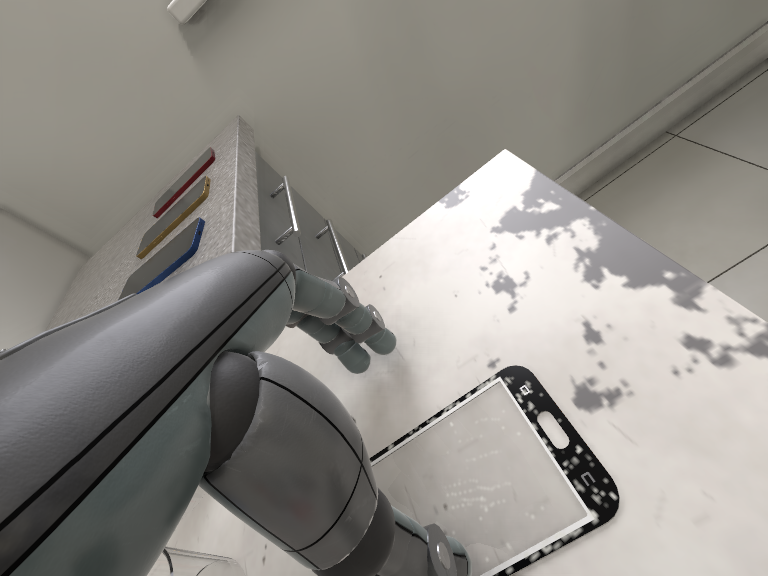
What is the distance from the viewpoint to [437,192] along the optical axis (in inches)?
40.90

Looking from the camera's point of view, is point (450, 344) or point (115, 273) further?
point (115, 273)

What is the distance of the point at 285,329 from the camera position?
1.100 ft

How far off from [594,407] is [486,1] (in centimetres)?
90.8

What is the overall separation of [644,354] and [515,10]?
91.7 centimetres

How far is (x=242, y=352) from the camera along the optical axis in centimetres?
9.5

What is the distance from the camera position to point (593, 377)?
0.172 m

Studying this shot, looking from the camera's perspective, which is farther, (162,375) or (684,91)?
(684,91)

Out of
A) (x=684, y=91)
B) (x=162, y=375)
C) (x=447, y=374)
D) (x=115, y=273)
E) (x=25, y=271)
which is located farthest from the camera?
(x=684, y=91)

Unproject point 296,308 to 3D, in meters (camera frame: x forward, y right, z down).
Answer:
(0.162, -0.038, 0.009)

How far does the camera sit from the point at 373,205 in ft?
3.310

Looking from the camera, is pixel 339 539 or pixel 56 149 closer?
pixel 339 539

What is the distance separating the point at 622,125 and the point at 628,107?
48 mm

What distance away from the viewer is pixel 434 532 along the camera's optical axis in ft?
0.434

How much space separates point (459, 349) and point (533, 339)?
0.138ft

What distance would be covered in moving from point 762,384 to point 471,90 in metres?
0.908

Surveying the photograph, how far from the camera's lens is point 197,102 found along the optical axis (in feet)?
2.479

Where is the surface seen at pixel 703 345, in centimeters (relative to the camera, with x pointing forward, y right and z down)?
(15.5, 13.1, 2.4)

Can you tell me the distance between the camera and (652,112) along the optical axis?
105.8 centimetres

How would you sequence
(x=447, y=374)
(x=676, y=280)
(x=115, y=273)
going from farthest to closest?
(x=115, y=273)
(x=447, y=374)
(x=676, y=280)

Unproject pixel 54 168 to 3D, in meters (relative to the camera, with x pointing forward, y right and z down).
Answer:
(0.758, -0.663, -0.240)

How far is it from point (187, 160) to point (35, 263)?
1.191 feet

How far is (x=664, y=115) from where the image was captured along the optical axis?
1.073m
